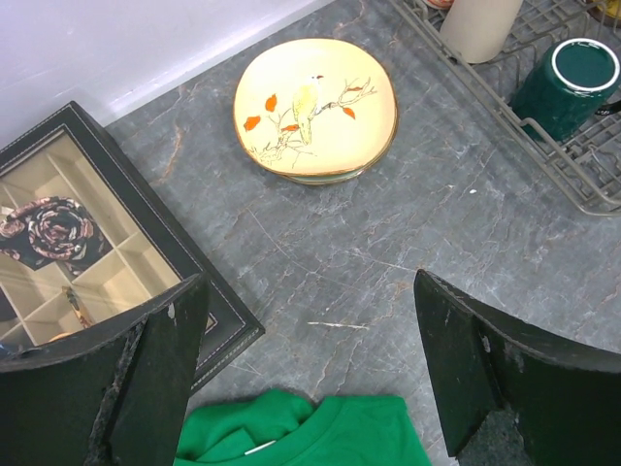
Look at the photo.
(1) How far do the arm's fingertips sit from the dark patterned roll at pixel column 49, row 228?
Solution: 14.7in from the fingertips.
